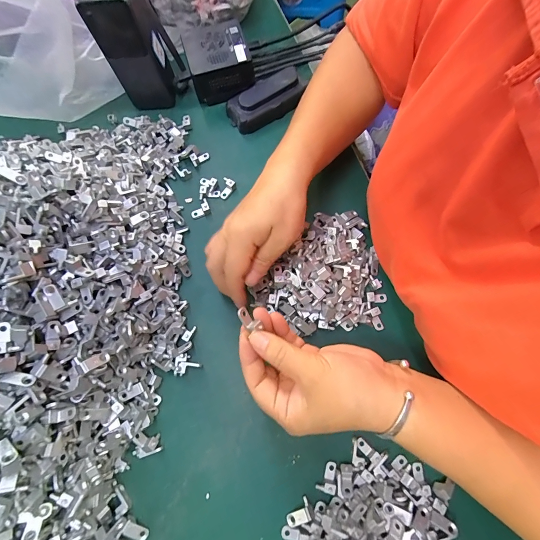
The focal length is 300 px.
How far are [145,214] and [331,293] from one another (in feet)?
0.705

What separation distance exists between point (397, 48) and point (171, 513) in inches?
17.64

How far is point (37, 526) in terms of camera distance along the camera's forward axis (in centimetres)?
22.6

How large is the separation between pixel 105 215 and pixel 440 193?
11.67 inches

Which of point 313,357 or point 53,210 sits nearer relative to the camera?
point 313,357

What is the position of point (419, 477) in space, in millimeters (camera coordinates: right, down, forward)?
(135, 187, 273)

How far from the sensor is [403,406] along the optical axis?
0.202 metres

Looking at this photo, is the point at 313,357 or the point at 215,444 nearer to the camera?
the point at 313,357

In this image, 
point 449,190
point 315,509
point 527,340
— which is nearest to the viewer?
point 527,340

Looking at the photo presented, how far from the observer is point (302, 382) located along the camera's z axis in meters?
0.204

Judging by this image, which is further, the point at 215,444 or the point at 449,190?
the point at 215,444

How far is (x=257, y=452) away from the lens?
288 mm

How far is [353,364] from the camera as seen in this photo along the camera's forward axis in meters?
0.209

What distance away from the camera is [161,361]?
11.87 inches

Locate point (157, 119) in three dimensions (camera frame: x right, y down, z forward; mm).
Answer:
(-144, -192, 386)

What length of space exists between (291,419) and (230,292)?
12.4cm

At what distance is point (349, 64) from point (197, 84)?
0.192m

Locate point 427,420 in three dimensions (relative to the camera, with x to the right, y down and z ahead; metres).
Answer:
(0.104, 0.099, 0.200)

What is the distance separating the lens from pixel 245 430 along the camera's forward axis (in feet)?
0.964

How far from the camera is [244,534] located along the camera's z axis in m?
0.268

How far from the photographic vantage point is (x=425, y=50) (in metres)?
0.216

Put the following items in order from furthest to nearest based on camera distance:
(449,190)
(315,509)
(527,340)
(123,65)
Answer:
1. (123,65)
2. (315,509)
3. (449,190)
4. (527,340)

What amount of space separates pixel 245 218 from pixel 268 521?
0.887ft
